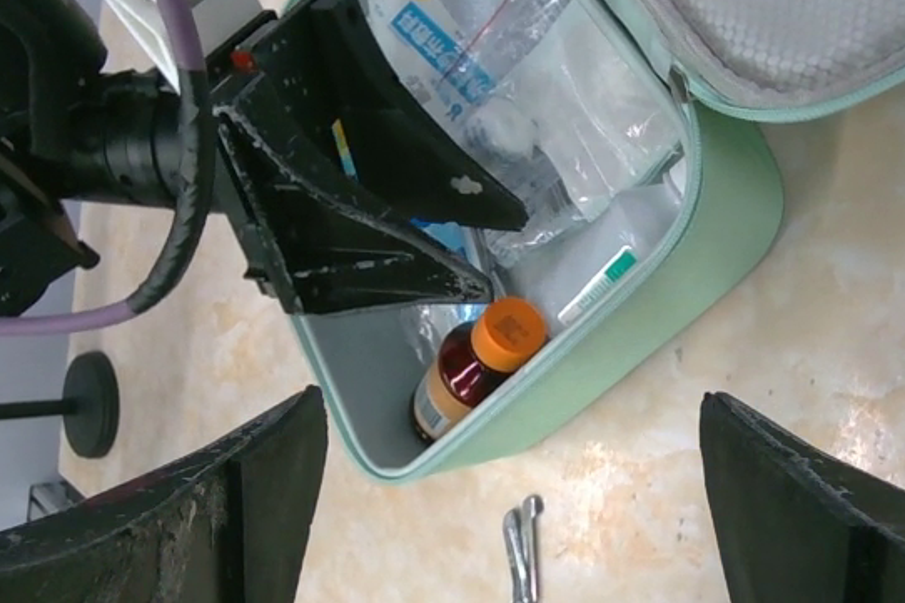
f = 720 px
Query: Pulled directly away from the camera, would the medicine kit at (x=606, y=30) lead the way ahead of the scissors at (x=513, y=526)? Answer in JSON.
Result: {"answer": "no"}
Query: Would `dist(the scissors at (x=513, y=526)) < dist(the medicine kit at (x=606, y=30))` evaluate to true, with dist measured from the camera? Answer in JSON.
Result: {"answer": "no"}
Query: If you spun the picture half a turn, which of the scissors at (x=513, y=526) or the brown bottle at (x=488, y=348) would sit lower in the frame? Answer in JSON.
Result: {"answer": "the brown bottle"}
